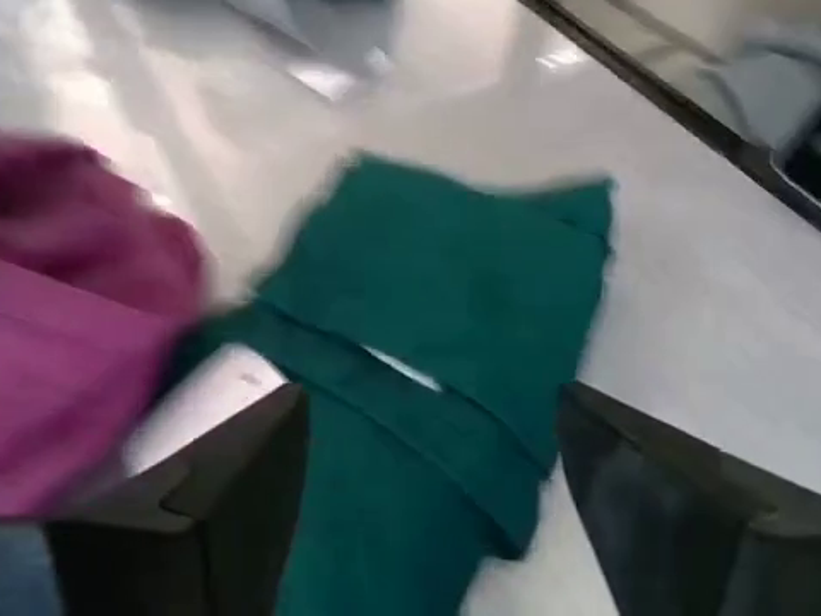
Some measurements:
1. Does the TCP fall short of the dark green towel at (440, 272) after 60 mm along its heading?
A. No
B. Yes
B. Yes
